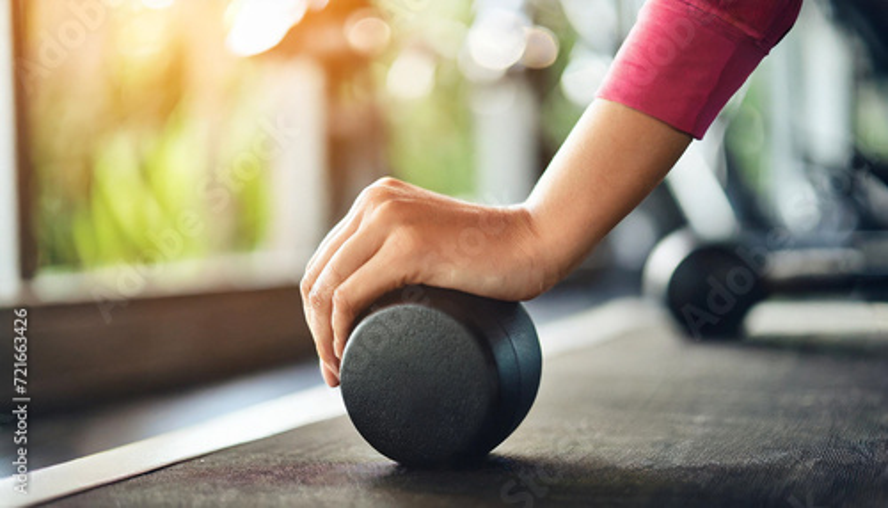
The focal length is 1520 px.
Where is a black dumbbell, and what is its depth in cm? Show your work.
Location: (439, 375)
Edge pixels: (343, 396), (539, 352)
Apparent size = sqrt((539 - 343)^2 + (396 - 352)^2) = 201 px
True size ≈ 10.5 cm
Distance from the camera = focal length * true size / apparent size = 1520 * 10.5 / 201 = 79.4 cm
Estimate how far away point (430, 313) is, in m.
0.79
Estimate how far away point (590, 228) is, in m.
0.81
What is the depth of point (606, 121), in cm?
81.7
